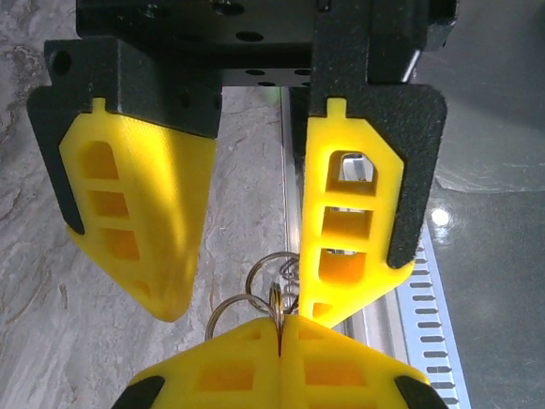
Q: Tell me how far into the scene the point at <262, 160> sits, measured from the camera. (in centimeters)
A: 37.7 centimeters
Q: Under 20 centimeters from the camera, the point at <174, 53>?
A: yes
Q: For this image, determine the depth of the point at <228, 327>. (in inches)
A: 11.9 inches
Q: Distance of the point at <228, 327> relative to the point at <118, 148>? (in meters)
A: 0.244 meters
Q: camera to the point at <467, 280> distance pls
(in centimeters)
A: 31.3 centimeters
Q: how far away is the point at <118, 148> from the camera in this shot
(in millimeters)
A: 86 millimeters
